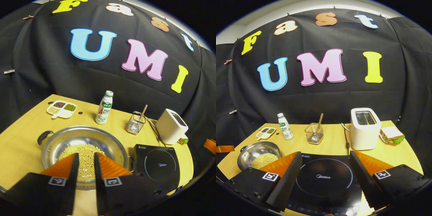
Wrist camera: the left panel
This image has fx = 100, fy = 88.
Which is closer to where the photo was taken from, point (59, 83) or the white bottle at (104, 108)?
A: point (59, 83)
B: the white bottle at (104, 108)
B
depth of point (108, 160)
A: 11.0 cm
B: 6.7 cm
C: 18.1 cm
A
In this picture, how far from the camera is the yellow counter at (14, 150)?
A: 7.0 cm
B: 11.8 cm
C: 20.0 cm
C
